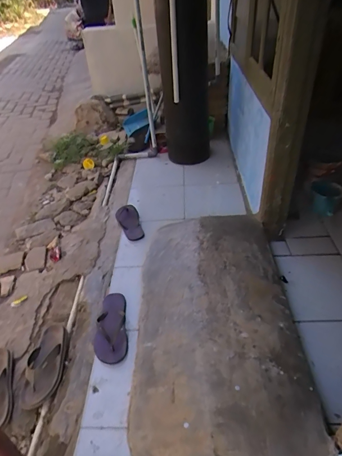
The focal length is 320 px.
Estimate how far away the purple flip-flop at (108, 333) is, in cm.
109.0
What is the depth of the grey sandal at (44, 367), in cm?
102.9
